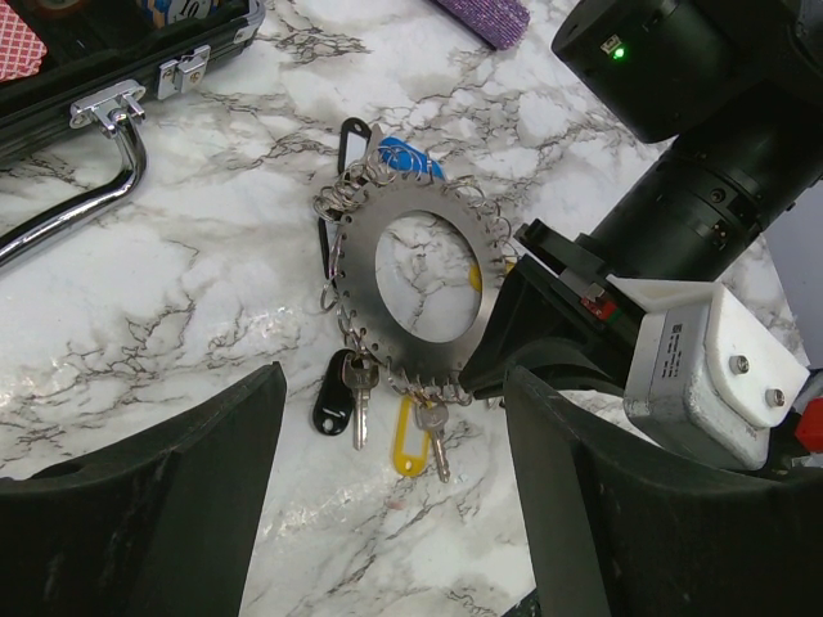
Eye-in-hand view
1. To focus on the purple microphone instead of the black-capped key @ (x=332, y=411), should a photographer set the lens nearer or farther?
farther
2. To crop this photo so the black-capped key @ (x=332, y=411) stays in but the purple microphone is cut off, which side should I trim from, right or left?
right
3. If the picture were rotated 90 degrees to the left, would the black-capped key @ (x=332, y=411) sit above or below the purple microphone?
below
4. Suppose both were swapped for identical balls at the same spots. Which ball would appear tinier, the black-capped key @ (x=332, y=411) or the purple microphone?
the purple microphone
